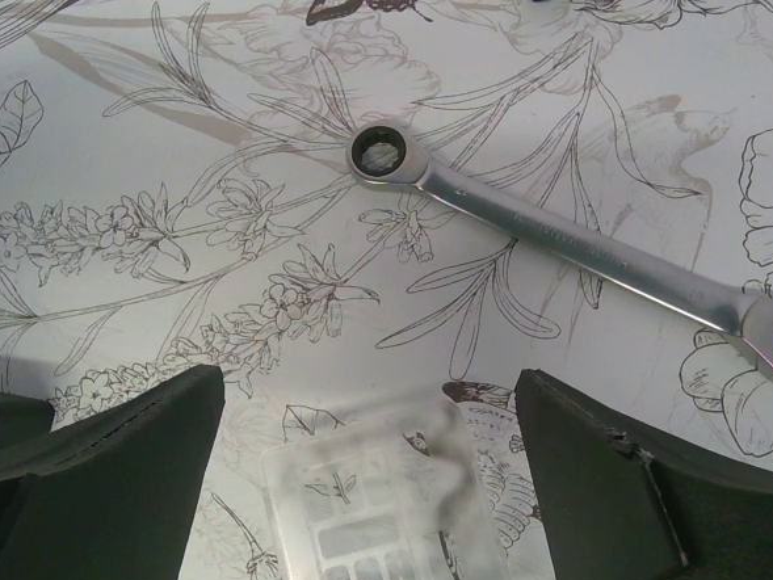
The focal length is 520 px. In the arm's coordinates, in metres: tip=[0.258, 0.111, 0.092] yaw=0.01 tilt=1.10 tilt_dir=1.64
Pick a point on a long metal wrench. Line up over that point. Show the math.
Long metal wrench: at (756, 324)
Spot straight below the gripper: (390, 398)
Gap right in the image: about 0.152 m
Gap up in the image: about 0.027 m
Image right, in the arm's axes = (cos(yaw), sin(yaw)) = (cos(0.01), sin(0.01)) = (1.000, 0.010)
Image up, in the arm's axes = (-sin(yaw), cos(yaw)) = (-0.010, 1.000)
Move = gap right * image right + gap up * image up = 0.152 * (1.000, 0.010) + 0.027 * (-0.010, 1.000) = (0.152, 0.029) m
Goal = tip + move = (0.258, 0.111) + (0.152, 0.029) = (0.410, 0.140) m
Length of the move = sqrt(0.152^2 + 0.029^2) = 0.155 m
Lined up to begin with (within 0.02 m)? 0.155 >= 0.02, so no
